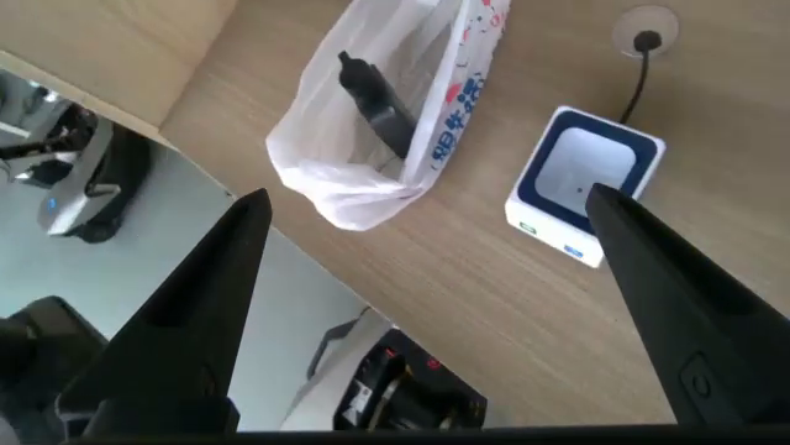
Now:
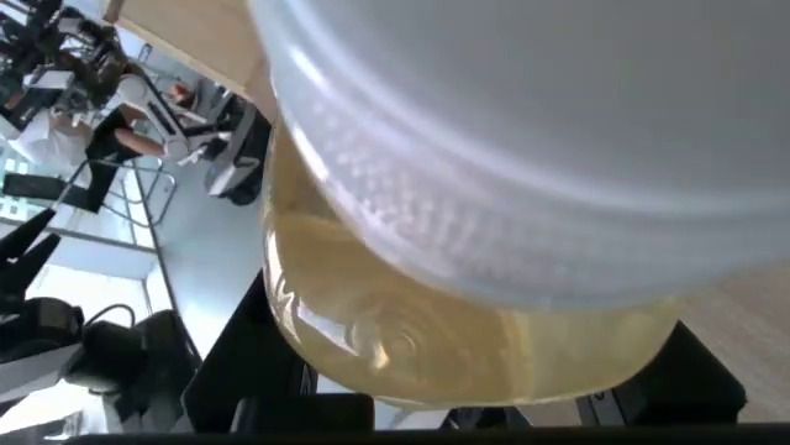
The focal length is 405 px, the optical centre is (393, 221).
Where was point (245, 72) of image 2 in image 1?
[155, 108]
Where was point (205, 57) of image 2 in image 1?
[101, 91]
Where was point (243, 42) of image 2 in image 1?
[155, 72]
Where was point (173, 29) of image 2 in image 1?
[54, 53]
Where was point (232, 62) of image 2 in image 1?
[139, 96]
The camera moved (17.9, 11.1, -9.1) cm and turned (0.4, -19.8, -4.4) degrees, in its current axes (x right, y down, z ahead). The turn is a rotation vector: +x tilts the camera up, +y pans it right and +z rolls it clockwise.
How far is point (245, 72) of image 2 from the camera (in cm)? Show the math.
In image 1: (155, 108)
Lens distortion: small
Corrected for the turn = (155, 108) rotated by (-0.4, 19.8, 4.4) degrees = (325, 114)
Parallax in x = 325 - 245 = 80 px
Pixels from centre = 325 - 393 = -68 px
Depth = (focal length * move right - pixels from centre * move ahead) / parallax = (405 * 17.9 - (-68) * (-9.1)) / 80 = (7249.5 - 618.8) / 80 = 6630.7 / 80 = 82.9 cm
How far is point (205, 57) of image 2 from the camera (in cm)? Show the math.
In image 1: (101, 91)
Lens distortion: small
Corrected for the turn = (101, 91) rotated by (-0.4, 19.8, 4.4) degrees = (286, 100)
Parallax in x = 286 - 205 = 81 px
Pixels from centre = 286 - 393 = -107 px
Depth = (focal length * move right - pixels from centre * move ahead) / parallax = (405 * 17.9 - (-107) * (-9.1)) / 81 = (7249.5 - 973.7) / 81 = 6275.8 / 81 = 77.5 cm
